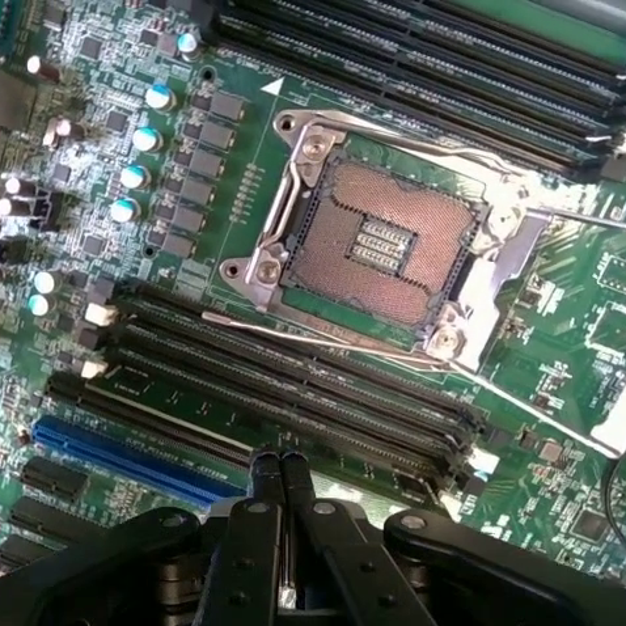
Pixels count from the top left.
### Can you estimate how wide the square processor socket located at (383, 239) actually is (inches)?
approximately 2.3 in

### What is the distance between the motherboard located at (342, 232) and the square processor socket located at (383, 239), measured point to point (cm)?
approximately 1.5 cm

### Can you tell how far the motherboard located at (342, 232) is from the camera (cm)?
approximately 18.5 cm

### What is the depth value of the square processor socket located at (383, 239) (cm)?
approximately 18.6 cm

